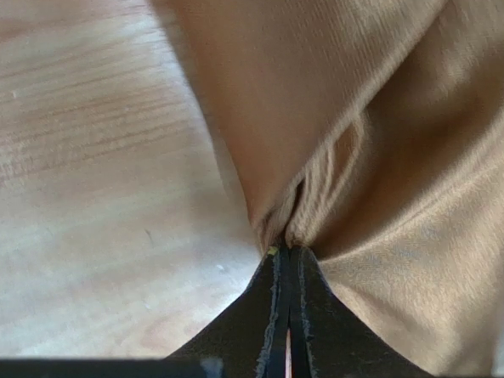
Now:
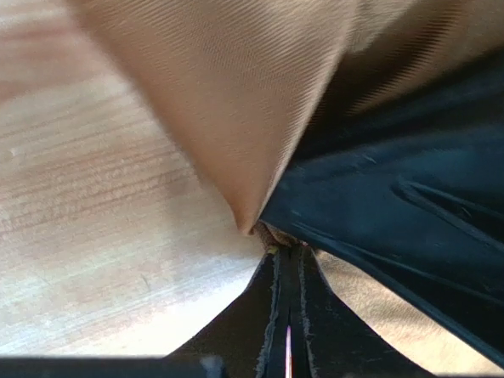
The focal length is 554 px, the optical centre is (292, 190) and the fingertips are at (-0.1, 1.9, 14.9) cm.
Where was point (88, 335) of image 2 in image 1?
[91, 289]
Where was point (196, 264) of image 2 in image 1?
[201, 220]
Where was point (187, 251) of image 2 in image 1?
[191, 207]
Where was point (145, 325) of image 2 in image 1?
[149, 281]
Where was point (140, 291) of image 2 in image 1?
[144, 245]
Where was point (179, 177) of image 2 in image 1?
[186, 128]
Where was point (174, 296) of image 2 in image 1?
[178, 253]
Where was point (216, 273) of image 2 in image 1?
[220, 233]
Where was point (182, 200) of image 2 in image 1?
[187, 153]
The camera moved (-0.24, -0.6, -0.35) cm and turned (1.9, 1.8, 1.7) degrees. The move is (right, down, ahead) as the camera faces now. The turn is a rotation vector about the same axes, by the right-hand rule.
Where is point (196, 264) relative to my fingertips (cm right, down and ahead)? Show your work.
Match in image 1: (201, 220)
Lens distortion: small
Corrected for the turn = (201, 220) rotated by (-1.9, -1.8, -1.7) degrees = (184, 242)
Disparity in y = 242 - 264 = -22 px
Pixels from centre = 242 - 190 = 52 px
Depth = (focal length * move down - pixels from centre * move ahead) / disparity = (554 * (-0.6) - 52 * (-0.35)) / (-22) = (-332.4 - (-18.2)) / (-22) = -314.2 / (-22) = 14.3 cm
Right of the camera = (x - centre x) * depth / focal length = (196 - 292) * 14.3 / 554 = -2.5 cm
Down from the camera = (y - centre y) * depth / focal length = (264 - 190) * 14.3 / 554 = 1.9 cm
Offset = (right, down, depth) - fingertips = (-2.5, 1.9, 14.3) - (-0.1, 1.9, 14.9) = (-2.4, 0.0, -0.6) cm
Between the fingers? maybe
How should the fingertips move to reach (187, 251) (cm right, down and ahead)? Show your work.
Match in image 1: (191, 207)
Lens distortion: small
Corrected for the turn = (191, 207) rotated by (-1.9, -1.8, -1.7) degrees = (174, 229)
Disparity in y = 229 - 251 = -22 px
Pixels from centre = 229 - 190 = 39 px
Depth = (focal length * move down - pixels from centre * move ahead) / disparity = (554 * (-0.6) - 39 * (-0.35)) / (-22) = (-332.4 - (-13.65)) / (-22) = -318.75 / (-22) = 14.5 cm
Right of the camera = (x - centre x) * depth / focal length = (187 - 292) * 14.5 / 554 = -2.7 cm
Down from the camera = (y - centre y) * depth / focal length = (251 - 190) * 14.5 / 554 = 1.6 cm
Offset = (right, down, depth) - fingertips = (-2.7, 1.6, 14.5) - (-0.1, 1.9, 14.9) = (-2.6, -0.3, -0.4) cm
Between the fingers? maybe
